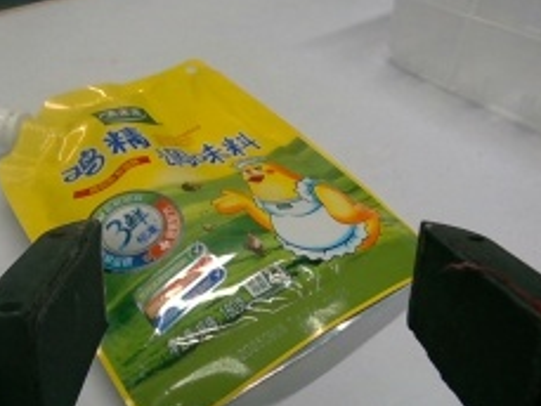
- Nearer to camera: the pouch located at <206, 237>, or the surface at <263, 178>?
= pouch located at <206, 237>
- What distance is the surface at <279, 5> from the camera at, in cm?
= 44.5
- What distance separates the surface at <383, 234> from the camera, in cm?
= 22.9
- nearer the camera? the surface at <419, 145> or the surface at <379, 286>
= surface at <379, 286>
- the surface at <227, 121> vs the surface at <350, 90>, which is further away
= surface at <350, 90>
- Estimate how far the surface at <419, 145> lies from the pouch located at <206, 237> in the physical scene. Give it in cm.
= 15.8
